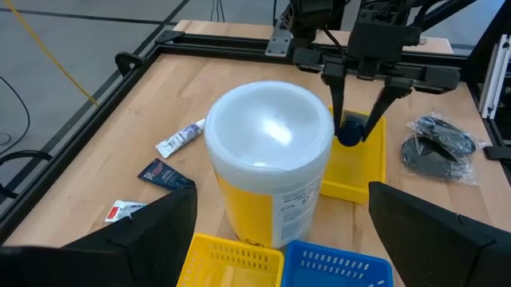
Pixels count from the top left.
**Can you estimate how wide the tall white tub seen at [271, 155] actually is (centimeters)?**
9 cm wide.

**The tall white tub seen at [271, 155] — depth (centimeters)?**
It's 19 cm away.

